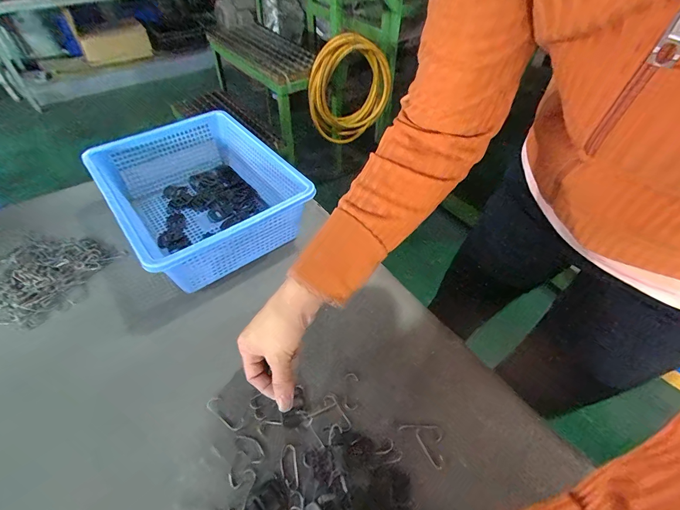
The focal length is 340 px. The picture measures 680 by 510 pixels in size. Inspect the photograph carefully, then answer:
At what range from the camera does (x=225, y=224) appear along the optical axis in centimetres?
57.4

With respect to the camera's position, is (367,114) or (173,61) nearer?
(367,114)

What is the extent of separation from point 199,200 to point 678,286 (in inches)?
26.14

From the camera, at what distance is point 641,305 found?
17.16 inches

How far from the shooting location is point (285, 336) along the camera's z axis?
0.323m

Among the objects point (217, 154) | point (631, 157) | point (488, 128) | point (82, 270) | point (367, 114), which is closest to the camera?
point (631, 157)

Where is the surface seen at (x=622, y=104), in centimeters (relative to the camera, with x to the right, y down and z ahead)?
(14.3, -7.7, 17.4)

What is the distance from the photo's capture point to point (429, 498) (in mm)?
326

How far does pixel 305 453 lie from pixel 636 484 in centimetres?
27.1

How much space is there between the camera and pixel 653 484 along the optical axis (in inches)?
6.96

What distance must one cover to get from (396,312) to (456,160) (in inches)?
8.57

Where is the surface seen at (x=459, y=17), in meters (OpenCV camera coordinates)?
(0.080, -0.159, 0.230)

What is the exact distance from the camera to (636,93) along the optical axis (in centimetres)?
16.5

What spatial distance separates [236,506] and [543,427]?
325mm

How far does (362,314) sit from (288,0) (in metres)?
2.528

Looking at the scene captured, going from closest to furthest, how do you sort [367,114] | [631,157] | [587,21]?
[587,21] → [631,157] → [367,114]

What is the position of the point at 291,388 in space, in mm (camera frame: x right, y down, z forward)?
(-47, 130, 334)

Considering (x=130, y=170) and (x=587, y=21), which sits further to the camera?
(x=130, y=170)

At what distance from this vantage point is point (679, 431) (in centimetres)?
19.2

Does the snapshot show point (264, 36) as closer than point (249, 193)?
No

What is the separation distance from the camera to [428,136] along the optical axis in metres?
0.314

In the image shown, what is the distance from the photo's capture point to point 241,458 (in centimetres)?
34.9

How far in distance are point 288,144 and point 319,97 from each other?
0.775 feet
